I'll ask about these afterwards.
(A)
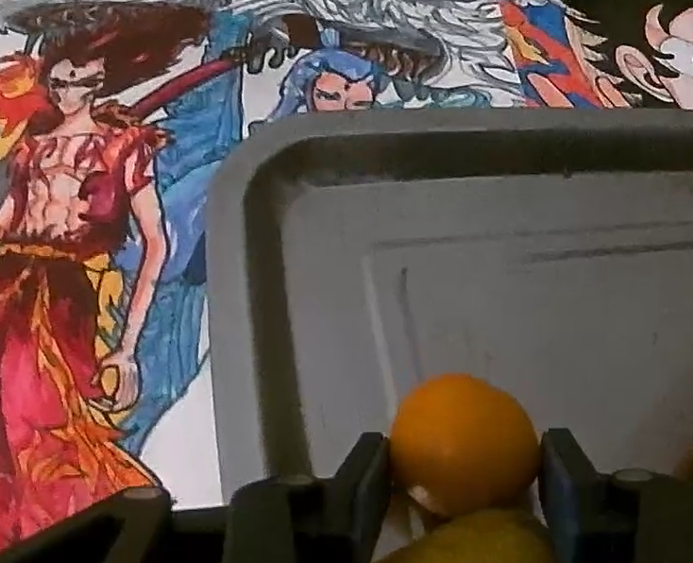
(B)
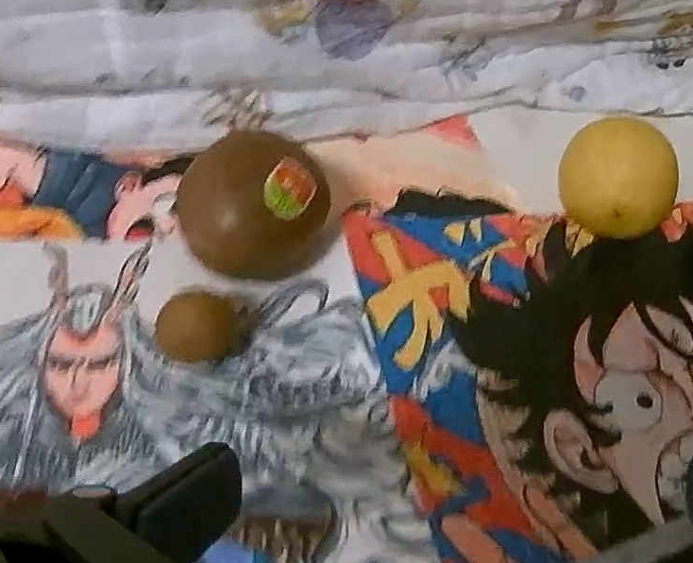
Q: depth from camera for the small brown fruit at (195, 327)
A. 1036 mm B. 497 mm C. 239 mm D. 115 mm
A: C
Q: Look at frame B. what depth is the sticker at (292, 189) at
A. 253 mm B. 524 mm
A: A
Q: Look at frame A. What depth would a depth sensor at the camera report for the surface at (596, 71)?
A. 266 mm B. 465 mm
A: A
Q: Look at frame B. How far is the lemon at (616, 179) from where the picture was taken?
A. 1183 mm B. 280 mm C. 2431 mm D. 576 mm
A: B
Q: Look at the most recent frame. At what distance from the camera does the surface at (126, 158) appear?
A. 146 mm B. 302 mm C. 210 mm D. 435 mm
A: B
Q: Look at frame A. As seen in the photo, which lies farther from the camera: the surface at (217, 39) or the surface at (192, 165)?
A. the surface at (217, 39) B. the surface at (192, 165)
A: A
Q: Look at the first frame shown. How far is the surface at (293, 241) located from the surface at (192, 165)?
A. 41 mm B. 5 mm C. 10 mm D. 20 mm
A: A
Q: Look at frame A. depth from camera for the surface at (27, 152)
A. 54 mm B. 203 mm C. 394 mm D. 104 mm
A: B
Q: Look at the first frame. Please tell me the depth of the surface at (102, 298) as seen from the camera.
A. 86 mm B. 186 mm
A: B
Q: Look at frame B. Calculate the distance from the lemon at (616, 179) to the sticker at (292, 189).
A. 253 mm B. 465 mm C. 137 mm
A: C
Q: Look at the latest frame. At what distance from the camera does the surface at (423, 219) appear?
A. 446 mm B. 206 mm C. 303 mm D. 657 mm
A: C
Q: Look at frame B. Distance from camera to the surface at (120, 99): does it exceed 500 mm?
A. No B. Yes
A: A
